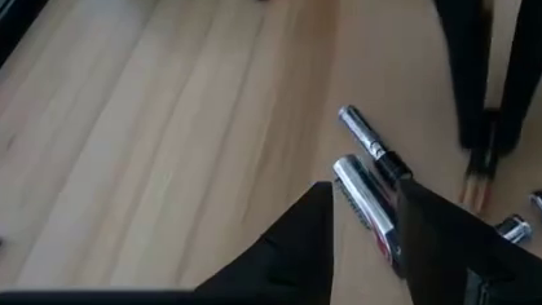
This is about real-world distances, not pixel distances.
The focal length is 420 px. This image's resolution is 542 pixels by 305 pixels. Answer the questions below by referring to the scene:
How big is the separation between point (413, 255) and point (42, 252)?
0.648ft

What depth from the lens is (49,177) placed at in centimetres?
25.1

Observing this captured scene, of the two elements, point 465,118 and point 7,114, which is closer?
point 465,118

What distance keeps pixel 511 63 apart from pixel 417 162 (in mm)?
51

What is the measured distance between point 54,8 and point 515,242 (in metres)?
0.378

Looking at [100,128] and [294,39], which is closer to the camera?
[294,39]

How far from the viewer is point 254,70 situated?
0.226 m

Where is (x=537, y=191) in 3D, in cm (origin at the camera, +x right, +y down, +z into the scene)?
(8.7, 1.3, 12.8)

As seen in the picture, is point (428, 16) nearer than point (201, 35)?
Yes

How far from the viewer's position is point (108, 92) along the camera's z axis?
270mm

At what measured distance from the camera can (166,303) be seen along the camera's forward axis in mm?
37

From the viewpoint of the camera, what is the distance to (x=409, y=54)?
189 millimetres

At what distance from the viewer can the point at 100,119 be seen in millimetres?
259

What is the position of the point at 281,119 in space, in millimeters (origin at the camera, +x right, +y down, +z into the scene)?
(6, -16, 202)

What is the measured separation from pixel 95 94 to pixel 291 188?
6.28 inches

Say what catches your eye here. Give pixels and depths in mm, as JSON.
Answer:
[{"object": "silver battery", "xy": [365, 207], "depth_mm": 152}]

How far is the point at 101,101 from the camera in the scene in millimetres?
268

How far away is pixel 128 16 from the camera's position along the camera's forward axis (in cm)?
30.8
